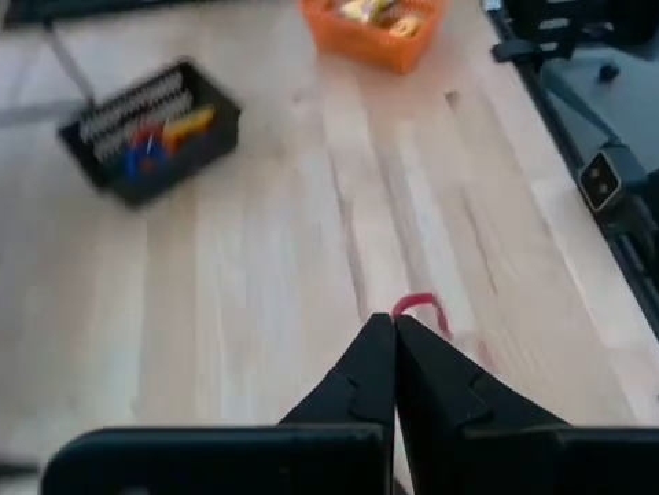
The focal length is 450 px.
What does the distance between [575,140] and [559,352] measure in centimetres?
23.5

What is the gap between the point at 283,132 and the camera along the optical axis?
0.490 m

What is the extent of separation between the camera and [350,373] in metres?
0.074

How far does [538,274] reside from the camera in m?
0.381

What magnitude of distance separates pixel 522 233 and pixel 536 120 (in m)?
0.149

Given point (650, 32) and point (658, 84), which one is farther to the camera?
point (658, 84)

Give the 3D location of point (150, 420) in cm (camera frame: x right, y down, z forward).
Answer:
(-13.9, 13.4, 34.8)

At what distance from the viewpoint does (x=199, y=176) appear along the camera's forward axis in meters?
0.468

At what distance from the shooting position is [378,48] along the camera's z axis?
1.646ft

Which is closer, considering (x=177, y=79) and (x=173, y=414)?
(x=173, y=414)

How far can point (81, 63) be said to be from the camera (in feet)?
1.902

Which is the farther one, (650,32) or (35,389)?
(650,32)

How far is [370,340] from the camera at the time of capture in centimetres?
8.9

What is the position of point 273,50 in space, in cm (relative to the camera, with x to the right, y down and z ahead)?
(-6.9, -24.8, 56.5)

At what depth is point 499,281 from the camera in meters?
0.382

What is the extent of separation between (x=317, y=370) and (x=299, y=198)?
0.563 feet

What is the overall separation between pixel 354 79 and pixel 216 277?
0.287m
